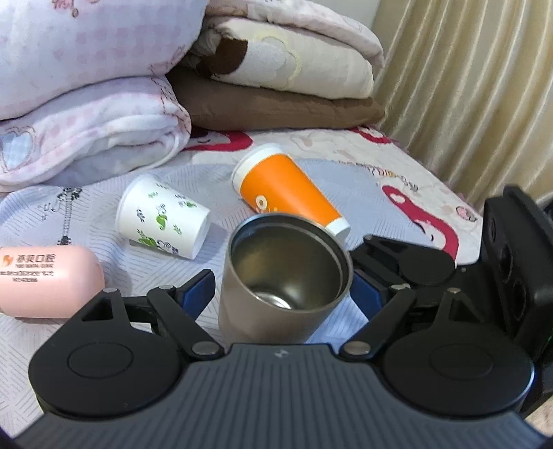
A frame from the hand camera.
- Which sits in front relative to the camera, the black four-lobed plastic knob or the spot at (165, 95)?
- I don't see any black four-lobed plastic knob in this image.
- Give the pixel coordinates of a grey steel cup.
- (277, 294)
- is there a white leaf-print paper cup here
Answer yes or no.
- yes
